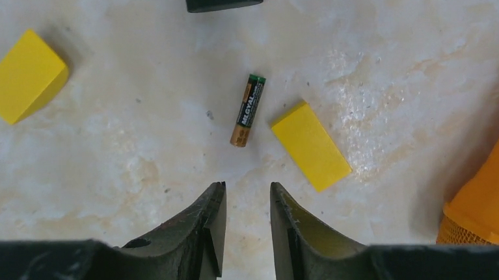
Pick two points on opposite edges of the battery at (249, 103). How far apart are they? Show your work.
Physical size ≈ 4.2 cm
Endpoints: (236, 146), (258, 77)
Apparent size = √((258 − 236)² + (146 − 77)²) = 72 px
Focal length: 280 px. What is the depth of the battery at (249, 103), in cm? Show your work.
Distance = focal length × physical size / apparent size = 280 × 4.2 / 72 = 16.3 cm
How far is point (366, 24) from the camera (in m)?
0.15
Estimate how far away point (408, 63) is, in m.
0.16
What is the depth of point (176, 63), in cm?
16.2
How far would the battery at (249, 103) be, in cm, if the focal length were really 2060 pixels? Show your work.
Distance = focal length × physical size / apparent size = 2060 × 4.2 / 72 = 120.2 cm
